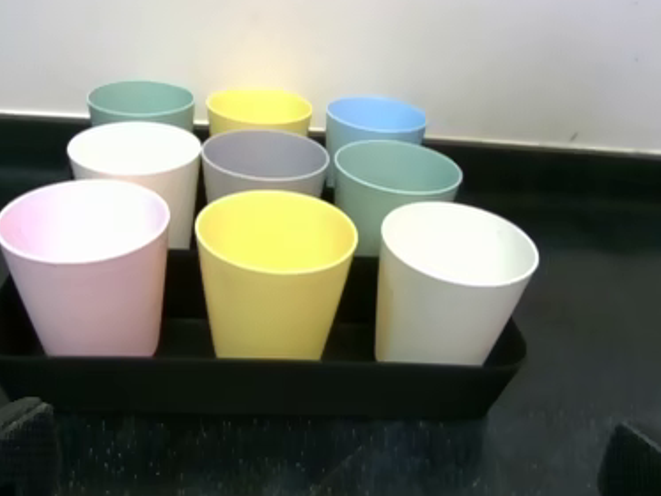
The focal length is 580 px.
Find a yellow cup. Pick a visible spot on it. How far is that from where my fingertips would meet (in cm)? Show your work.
Where the fingertips would meet: pixel (301, 481), depth: about 9.6 cm
Yellow cup: pixel (279, 238), depth: about 30.0 cm
Ahead = object depth - fingertip depth = 30.0 - 9.6 = 20.4 cm
Right of the fingertips: about -1.1 cm
Down from the fingertips: about -5.2 cm
Straight-line distance = sqrt(ahead^2 + right^2 + down^2) = sqrt(20.4^2 + (-1.1)^2 + (-5.2)^2) = 21.1 cm
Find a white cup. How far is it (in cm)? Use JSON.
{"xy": [459, 257], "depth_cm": 30.4}
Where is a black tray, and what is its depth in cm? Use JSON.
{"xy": [183, 381], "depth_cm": 26.4}
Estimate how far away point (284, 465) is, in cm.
26.5
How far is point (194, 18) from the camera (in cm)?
42.5
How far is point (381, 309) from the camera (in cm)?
28.6
